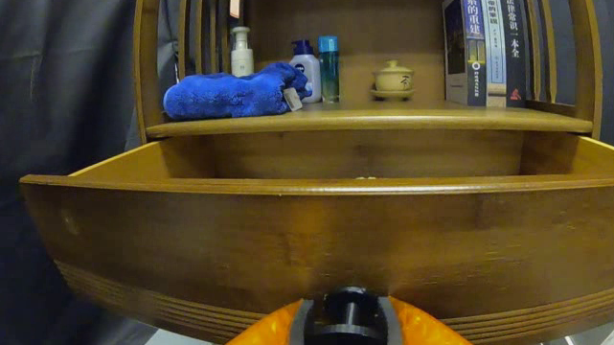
(1) Which has the larger depth value, the point at (378, 261) or the point at (566, 120)?
Solution: The point at (566, 120) is farther.
(2) Camera distance of the desk near (375, 118), in cm?
Solution: Looks like 30.4 cm.
(3) Camera-wise, the point at (379, 54) or the point at (159, 178), which is closer?
Solution: The closer one is the point at (159, 178).
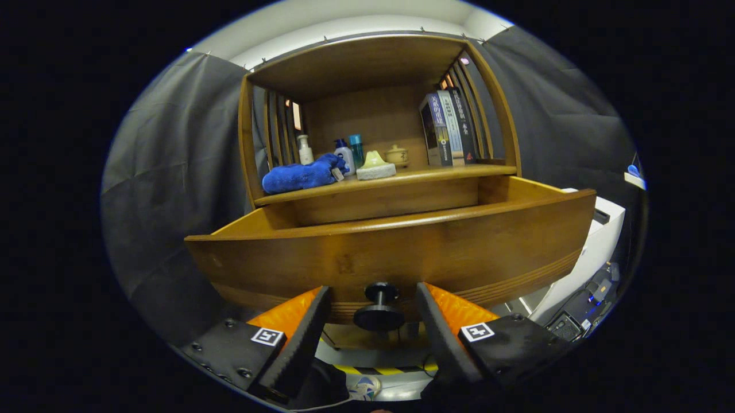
(4) Which has the larger depth value, the drawer near (390, 252) or the small jar near (397, 155)?
Solution: The small jar is farther.
(5) Camera distance of the countertop near (402, 179), in cm?
Solution: Looks like 30.9 cm.
(6) Camera-wise, the point at (450, 113) or the cabinet near (379, 115), which is closer?
Solution: The closer one is the point at (450, 113).
